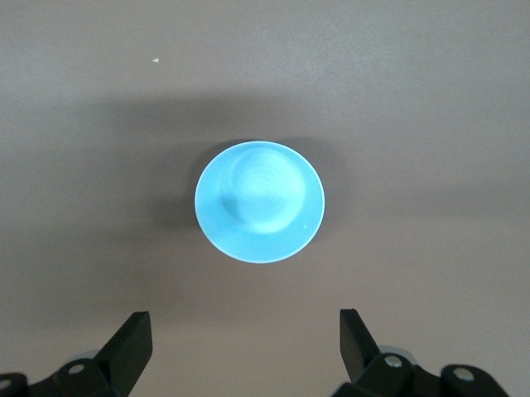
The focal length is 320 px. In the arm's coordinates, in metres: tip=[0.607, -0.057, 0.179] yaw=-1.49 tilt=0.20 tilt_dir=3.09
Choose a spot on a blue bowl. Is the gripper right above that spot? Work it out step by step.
Blue bowl: pixel (260, 192)
Going straight down, the gripper lands at: (259, 200)
Offset right in the image ≈ 0.001 m
Offset up in the image ≈ 0.009 m
Image right, in the arm's axes = (cos(yaw), sin(yaw)) = (cos(-1.49), sin(-1.49)) = (0.081, -0.997)
Image up, in the arm's axes = (-sin(yaw), cos(yaw)) = (0.997, 0.081)
Move = offset right · image right + offset up · image up = 0.001 · (0.081, -0.997) + 0.009 · (0.997, 0.081) = (0.009, 0.000) m
Target = tip + move = (0.607, -0.057) + (0.009, 0.000) = (0.616, -0.057) m
Length of the move = √(0.009² + 0.000²) = 0.009 m
Lined up (within 0.02 m)? 0.009 < 0.02, so yes
